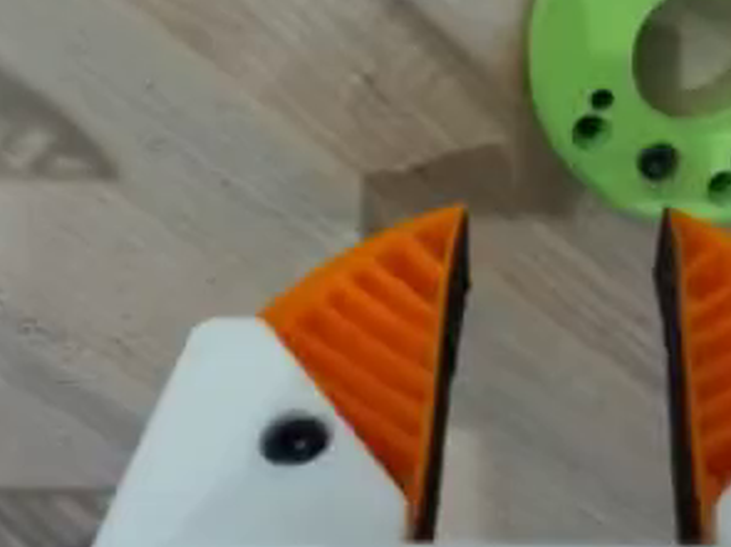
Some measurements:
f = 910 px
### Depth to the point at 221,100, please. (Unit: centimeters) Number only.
25

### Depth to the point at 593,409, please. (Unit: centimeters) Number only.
27

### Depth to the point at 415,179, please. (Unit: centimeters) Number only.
25

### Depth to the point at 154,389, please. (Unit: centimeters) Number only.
29

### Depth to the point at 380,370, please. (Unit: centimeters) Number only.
17

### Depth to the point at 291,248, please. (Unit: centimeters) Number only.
27

